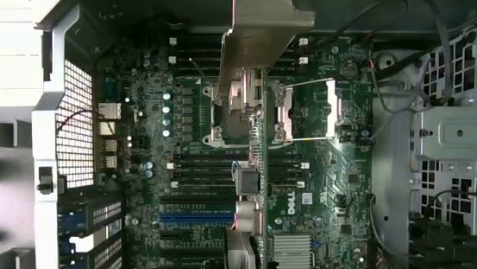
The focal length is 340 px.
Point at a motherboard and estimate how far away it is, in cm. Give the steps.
Pixel: (172, 144)
Edges: (103, 168), (370, 168)
Span in the image = 370 - 103 = 267 px
Physical span ≈ 30.3 cm
Distance from the camera = focal length × physical span / span in the image = 340 × 30.3 / 267 = 38.6 cm
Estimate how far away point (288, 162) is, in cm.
38.7
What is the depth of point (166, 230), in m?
0.391
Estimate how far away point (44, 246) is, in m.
0.242
